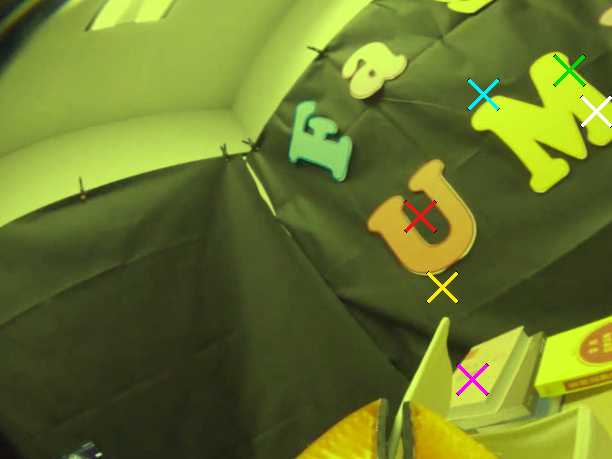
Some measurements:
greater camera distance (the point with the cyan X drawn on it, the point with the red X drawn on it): The point with the red X drawn on it
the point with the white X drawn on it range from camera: 45.3 cm
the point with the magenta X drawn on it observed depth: 49.9 cm
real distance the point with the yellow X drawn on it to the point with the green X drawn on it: 83.5 cm
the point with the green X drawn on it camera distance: 47.6 cm
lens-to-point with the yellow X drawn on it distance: 85.4 cm
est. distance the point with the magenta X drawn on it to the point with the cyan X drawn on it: 82.9 cm
